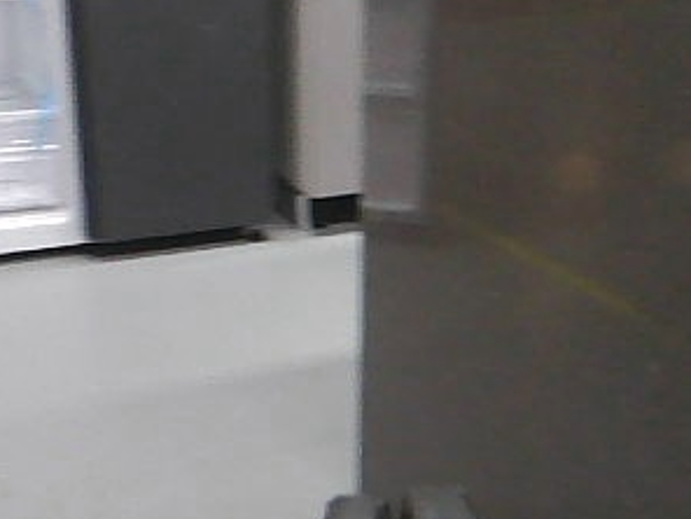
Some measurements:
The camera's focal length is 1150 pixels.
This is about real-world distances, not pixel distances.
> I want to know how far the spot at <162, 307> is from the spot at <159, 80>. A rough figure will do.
0.6 m.
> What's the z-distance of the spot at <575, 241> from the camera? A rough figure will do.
1.3 m.
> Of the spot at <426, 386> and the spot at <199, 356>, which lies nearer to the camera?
The spot at <426, 386>.
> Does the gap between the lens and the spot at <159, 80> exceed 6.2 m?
No.
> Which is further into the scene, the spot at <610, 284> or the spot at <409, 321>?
The spot at <409, 321>.
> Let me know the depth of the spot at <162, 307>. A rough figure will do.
2.6 m.
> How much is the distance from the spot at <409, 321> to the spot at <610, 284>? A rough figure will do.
0.5 m.
